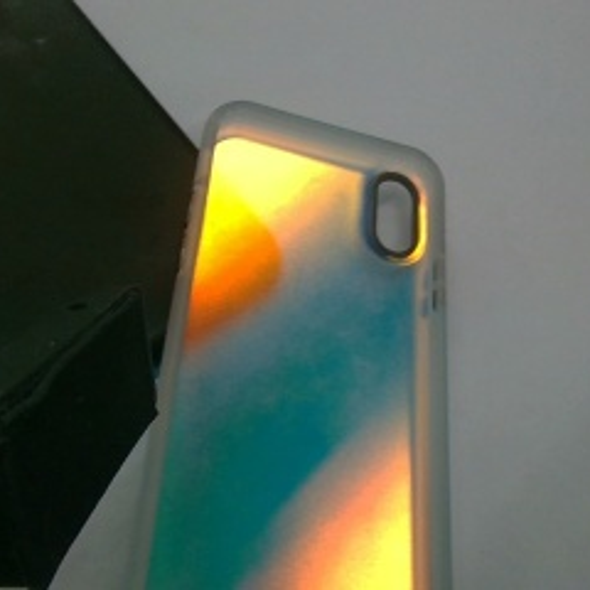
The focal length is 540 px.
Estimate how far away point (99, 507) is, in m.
0.12
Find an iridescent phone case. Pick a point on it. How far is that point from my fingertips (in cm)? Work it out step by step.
Where the fingertips would meet: at (402, 330), depth ≈ 11.4 cm
Iridescent phone case: at (310, 379), depth ≈ 14.8 cm
Ahead = object depth − fingertip depth = 14.8 − 11.4 = 3.4 cm
Right of the fingertips ≈ -2.2 cm
Down from the fingertips ≈ 1.6 cm
Total distance = √(ahead² + right² + down²) = √(3.4² + (-2.2)² + 1.6²) = 4.4 cm
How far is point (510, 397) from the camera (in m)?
0.16
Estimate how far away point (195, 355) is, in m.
0.14
